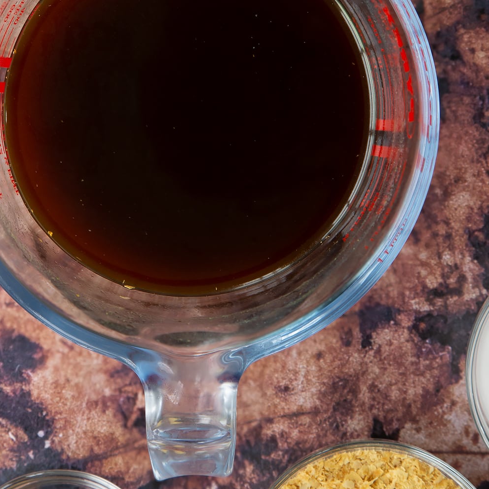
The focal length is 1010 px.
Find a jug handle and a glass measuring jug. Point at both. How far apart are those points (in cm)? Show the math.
Jug handle: pixel (191, 412), depth ≈ 28.6 cm
Glass measuring jug: pixel (254, 309), depth ≈ 31.0 cm
Gap across the image ≈ 3.2 cm
Depth gap = 31.0 - 28.6 = 2.4 cm
Straight-line distance = √(gap across the image² + depth gap²) = √(3.2² + 2.4²) = 4.0 cm
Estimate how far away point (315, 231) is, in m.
0.313
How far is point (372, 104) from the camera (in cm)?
31.2
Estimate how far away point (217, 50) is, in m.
0.309
